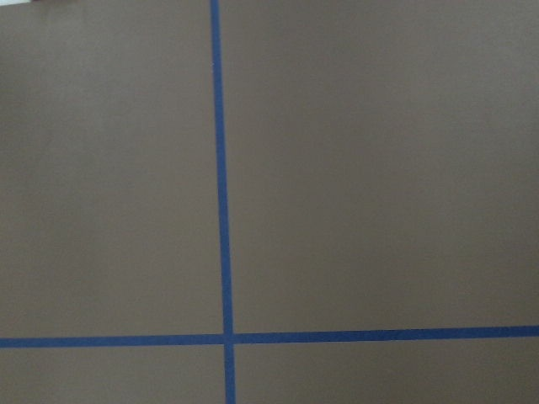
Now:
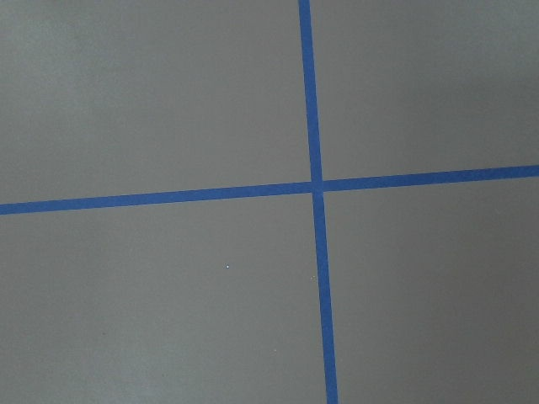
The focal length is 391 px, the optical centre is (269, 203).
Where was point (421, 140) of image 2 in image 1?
[320, 300]
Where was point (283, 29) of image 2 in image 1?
[205, 197]
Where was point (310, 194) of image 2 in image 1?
[221, 346]
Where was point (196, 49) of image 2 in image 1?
[131, 210]
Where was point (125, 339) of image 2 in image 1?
out of view
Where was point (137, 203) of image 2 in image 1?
[69, 345]
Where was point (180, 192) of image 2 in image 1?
[107, 337]
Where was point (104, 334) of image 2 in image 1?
out of view
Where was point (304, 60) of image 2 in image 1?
[221, 224]
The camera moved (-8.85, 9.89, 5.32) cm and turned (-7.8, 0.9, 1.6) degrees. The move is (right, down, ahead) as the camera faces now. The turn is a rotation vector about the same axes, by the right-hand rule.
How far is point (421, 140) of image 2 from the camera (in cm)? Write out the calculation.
In image 1: (320, 300)
Lens distortion: small
With the camera's turn undone = (320, 300) rotated by (7.8, -0.9, -1.6) degrees = (315, 244)
Parallax in x = 315 − 421 = -106 px
Pixels from centre = 315 − 269 = 46 px
Depth = (focal length × move right − pixels from centre × move ahead) / parallax = (391 × (-8.85) − 46 × 5.32) / (-106) = (-3460.35 − 244.72) / (-106) = -3705.07 / (-106) = 35.0 cm
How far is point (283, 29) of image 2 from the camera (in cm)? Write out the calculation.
In image 1: (205, 197)
Lens distortion: small
With the camera's turn undone = (205, 197) rotated by (7.8, -0.9, -1.6) degrees = (197, 145)
Parallax in y = 145 − 29 = 116 px
Pixels from centre = 145 − 203 = -58 px
Depth = (focal length × move down − pixels from centre × move ahead) / parallax = (391 × 9.89 − (-58) × 5.32) / 116 = (3866.99 − (-308.56)) / 116 = 4175.55 / 116 = 36.0 cm
